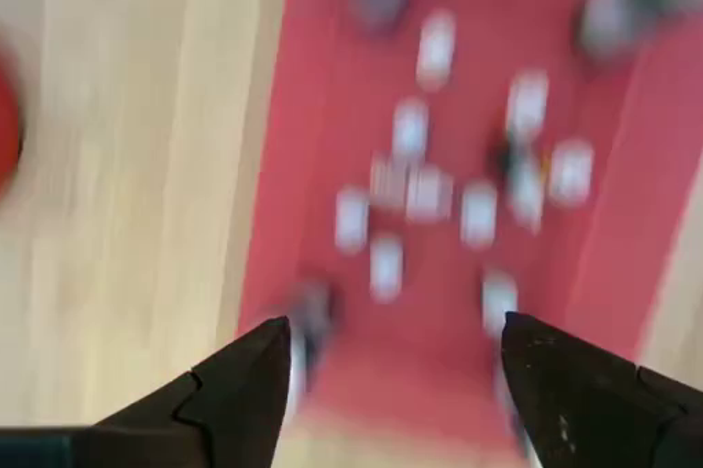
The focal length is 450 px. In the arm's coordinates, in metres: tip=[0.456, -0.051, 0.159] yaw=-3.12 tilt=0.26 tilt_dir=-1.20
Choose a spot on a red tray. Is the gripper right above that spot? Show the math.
Red tray: pixel (652, 203)
Where the gripper would land: (394, 251)
Error right in the image ~ 0.148 m
Error up in the image ~ 0.029 m
Image right, in the arm's axes = (cos(yaw), sin(yaw)) = (cos(-3.12), sin(-3.12)) = (-1.000, -0.022)
Image up, in the arm's axes = (-sin(yaw), cos(yaw)) = (0.022, -1.000)
Move = error right * image right + error up * image up = 0.148 * (-1.000, -0.022) + 0.029 * (0.022, -1.000) = (-0.147, -0.032) m
New position = tip + move = (0.456, -0.051) + (-0.147, -0.032) = (0.309, -0.083) m
Length of the move = sqrt((-0.147)**2 + (-0.032)**2) = 0.150 m
Lined up (within 0.02 m)? 0.150 >= 0.02, so no
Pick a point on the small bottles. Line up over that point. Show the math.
Small bottles: pixel (410, 134)
Where the gripper would land: (394, 251)
Error right in the image ~ 0.009 m
Error up in the image ~ 0.069 m
Image right, in the arm's axes = (cos(yaw), sin(yaw)) = (cos(-3.12), sin(-3.12)) = (-1.000, -0.022)
Image up, in the arm's axes = (-sin(yaw), cos(yaw)) = (0.022, -1.000)
Move = error right * image right + error up * image up = 0.009 * (-1.000, -0.022) + 0.069 * (0.022, -1.000) = (-0.007, -0.069) m
New position = tip + move = (0.456, -0.051) + (-0.007, -0.069) = (0.449, -0.120) m
Length of the move = sqrt((-0.007)**2 + (-0.069)**2) = 0.069 m
Lined up before the move (within 0.02 m)? 0.069 >= 0.02, so no
